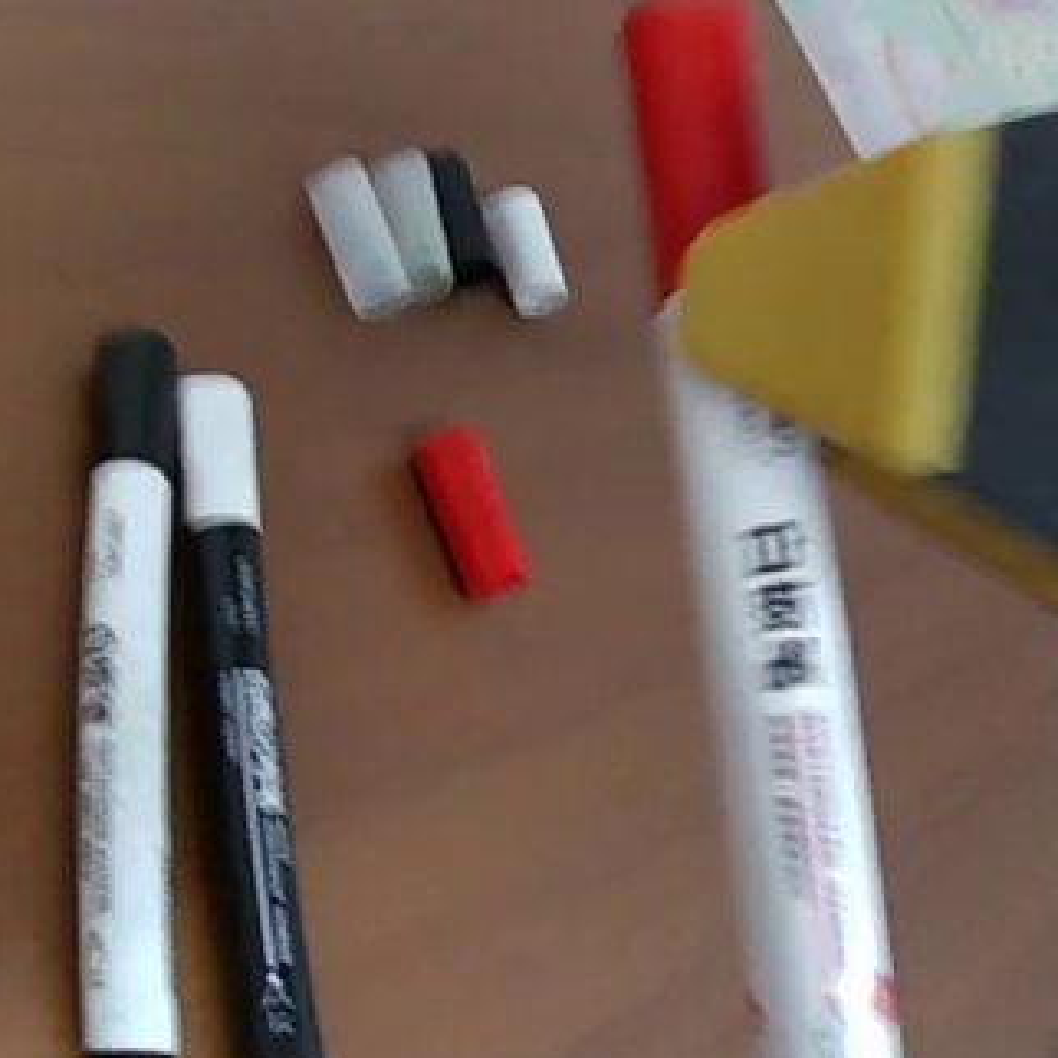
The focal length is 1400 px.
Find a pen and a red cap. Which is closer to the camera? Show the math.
Pen: at (126, 865), depth ≈ 21.4 cm
Red cap: at (691, 31), depth ≈ 15.2 cm
Comparison: 15.2 < 21.4
Closer to the camera: red cap
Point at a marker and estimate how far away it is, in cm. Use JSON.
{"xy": [254, 829], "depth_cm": 23.6}
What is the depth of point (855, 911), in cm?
15.0
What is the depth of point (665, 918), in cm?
33.1
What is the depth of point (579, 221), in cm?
40.8
